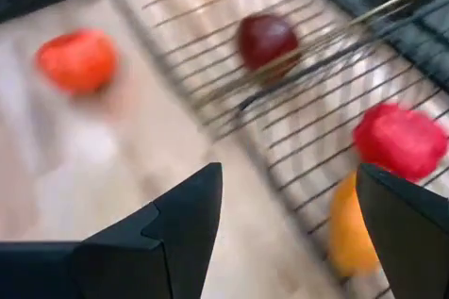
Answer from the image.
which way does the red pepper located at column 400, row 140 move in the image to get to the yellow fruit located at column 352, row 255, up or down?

down

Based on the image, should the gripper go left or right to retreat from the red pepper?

left

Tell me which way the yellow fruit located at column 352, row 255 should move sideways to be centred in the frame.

left

